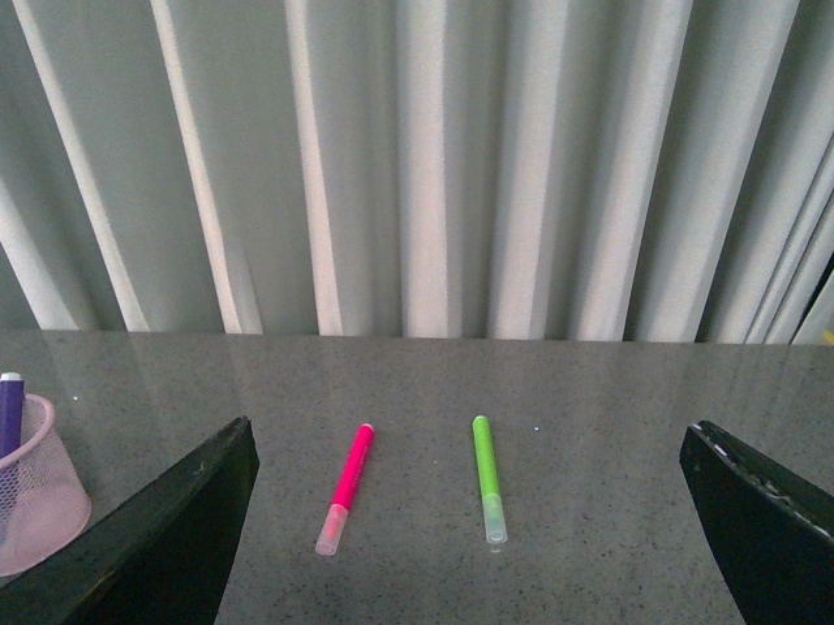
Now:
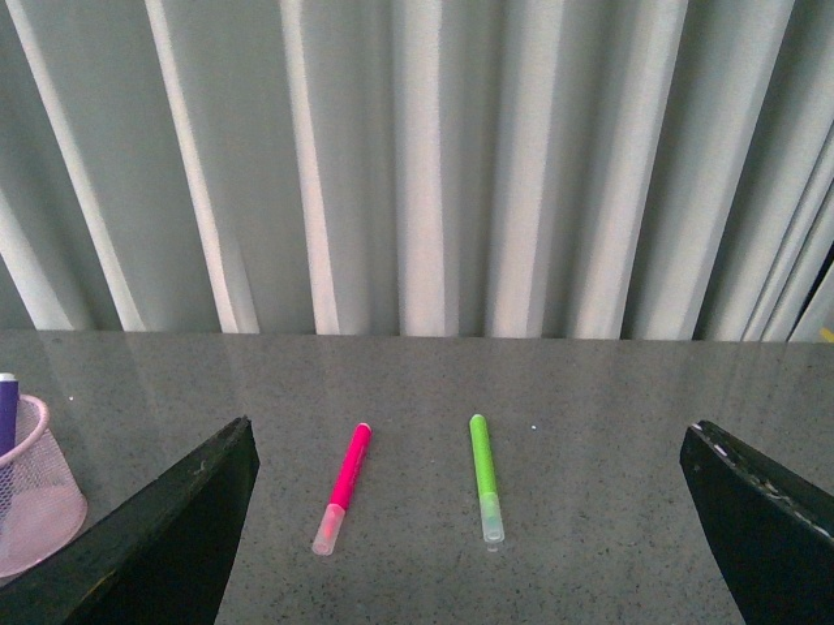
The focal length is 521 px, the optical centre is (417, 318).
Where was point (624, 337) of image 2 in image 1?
[627, 339]
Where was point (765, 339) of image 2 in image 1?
[768, 341]
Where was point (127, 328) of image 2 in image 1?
[130, 328]
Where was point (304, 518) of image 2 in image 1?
[307, 518]
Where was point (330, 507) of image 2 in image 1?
[333, 507]
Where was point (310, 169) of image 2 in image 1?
[314, 171]
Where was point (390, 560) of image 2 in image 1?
[393, 560]
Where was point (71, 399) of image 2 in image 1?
[75, 398]
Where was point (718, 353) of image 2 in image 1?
[721, 356]
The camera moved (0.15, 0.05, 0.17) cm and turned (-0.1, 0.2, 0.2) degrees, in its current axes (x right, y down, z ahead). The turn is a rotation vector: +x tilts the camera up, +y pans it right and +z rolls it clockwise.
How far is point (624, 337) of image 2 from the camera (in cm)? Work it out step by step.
Same point in image 1: (627, 339)
Lens distortion: small
Corrected for the turn = (627, 339) rotated by (0.1, -0.2, -0.2) degrees = (625, 337)
Disparity in x = 625 - 624 = 1 px, too small to triangulate
Estimated depth ≈ 68.2 cm
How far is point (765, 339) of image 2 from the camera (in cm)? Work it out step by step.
Same point in image 1: (768, 341)
Lens distortion: small
Corrected for the turn = (768, 341) rotated by (0.1, -0.2, -0.2) degrees = (765, 339)
Disparity in x = 765 - 765 = 0 px, too small to triangulate
Estimated depth ≈ 64.5 cm
